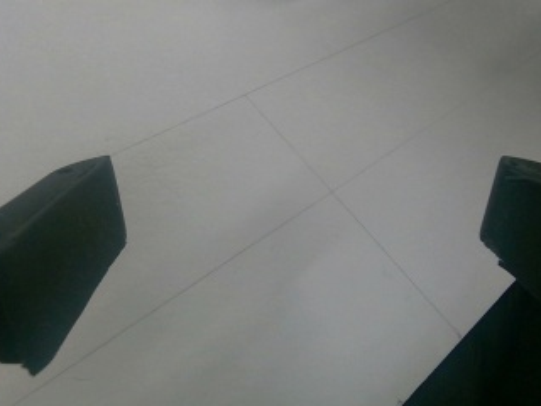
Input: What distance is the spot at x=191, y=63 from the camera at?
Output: about 10.4 inches
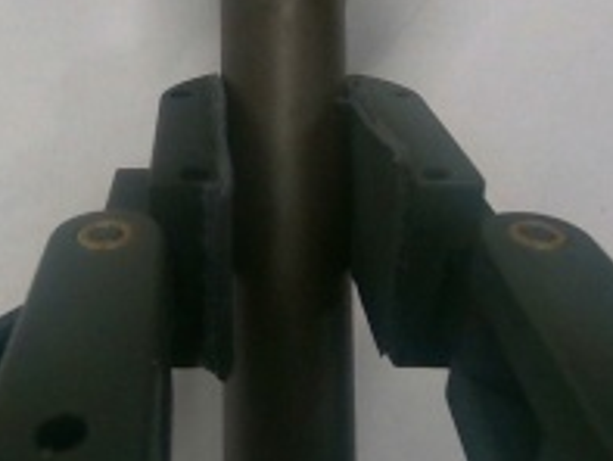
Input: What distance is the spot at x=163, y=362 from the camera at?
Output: about 2.6 inches
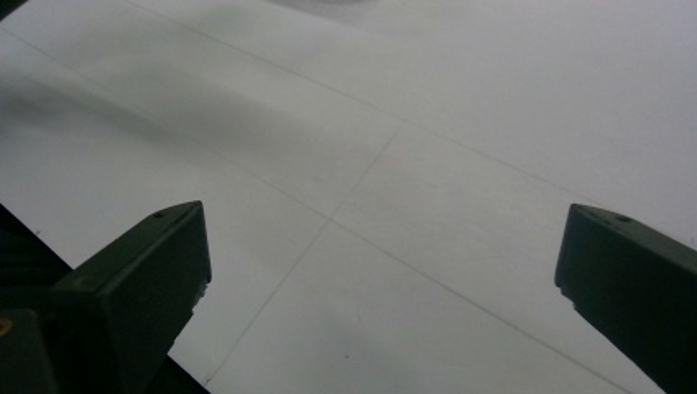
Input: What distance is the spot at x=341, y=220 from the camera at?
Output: about 8.5 inches
